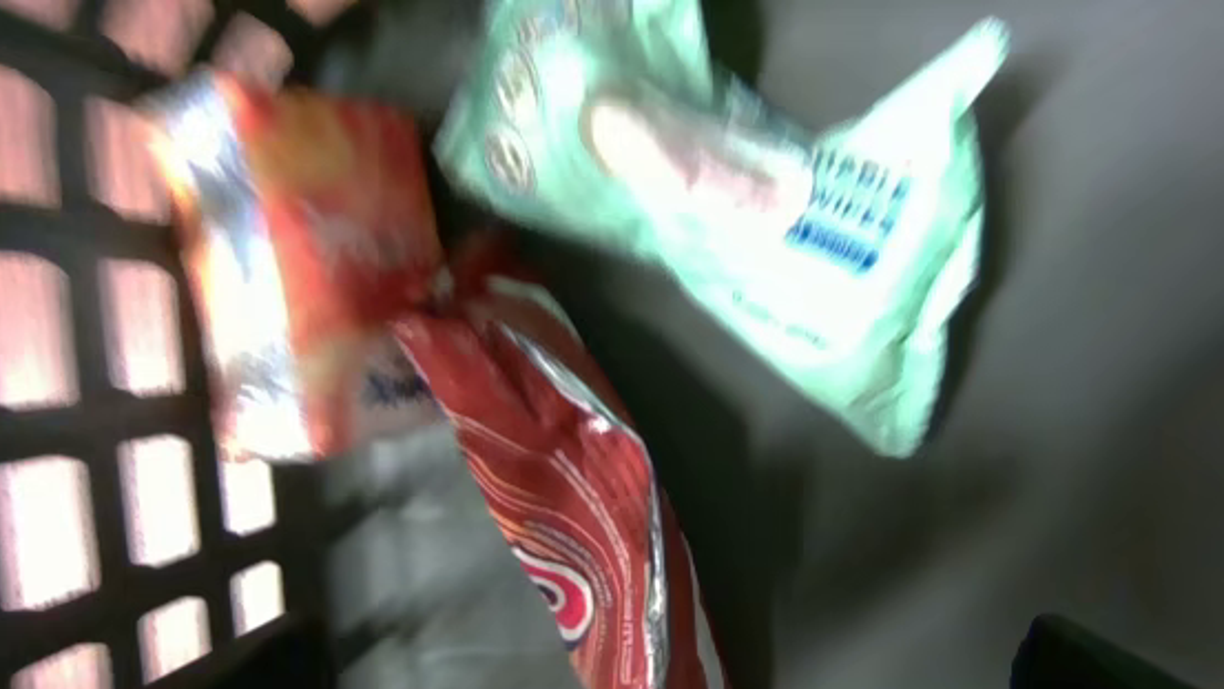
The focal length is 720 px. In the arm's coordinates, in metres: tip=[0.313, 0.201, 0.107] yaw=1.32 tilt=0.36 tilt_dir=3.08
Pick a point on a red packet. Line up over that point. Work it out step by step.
Red packet: at (574, 532)
Spot straight below the gripper: (683, 527)
Error right in the picture ≈ -0.023 m
Error up in the picture ≈ -0.002 m
Picture right, in the arm's axes = (cos(yaw), sin(yaw)) = (cos(1.32), sin(1.32)) = (0.248, 0.969)
Picture up, in the arm's axes = (-sin(yaw), cos(yaw)) = (-0.969, 0.248)
Move = error right × picture right + error up × picture up = -0.023 × (0.248, 0.969) + (-0.002) × (-0.969, 0.248) = (-0.004, -0.023) m
New position = tip + move = (0.313, 0.201) + (-0.004, -0.023) = (0.309, 0.178) m
Distance to move = √((-0.004)² + (-0.023)²) = 0.023 m
Lined up before the move (within 0.02 m)? 0.023 ≥ 0.02, so no
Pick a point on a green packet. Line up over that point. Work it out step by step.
Green packet: at (753, 200)
Spot straight below the gripper: (683, 527)
Error right in the picture ≈ 0.014 m
Error up in the picture ≈ 0.068 m
Picture right, in the arm's axes = (cos(yaw), sin(yaw)) = (cos(1.32), sin(1.32)) = (0.248, 0.969)
Picture up, in the arm's axes = (-sin(yaw), cos(yaw)) = (-0.969, 0.248)
Move = error right × picture right + error up × picture up = 0.014 × (0.248, 0.969) + 0.068 × (-0.969, 0.248) = (-0.062, 0.030) m
New position = tip + move = (0.313, 0.201) + (-0.062, 0.030) = (0.251, 0.231) m
Distance to move = √((-0.062)² + 0.030²) = 0.069 m
Lined up before the move (within 0.02 m)? 0.069 ≥ 0.02, so no
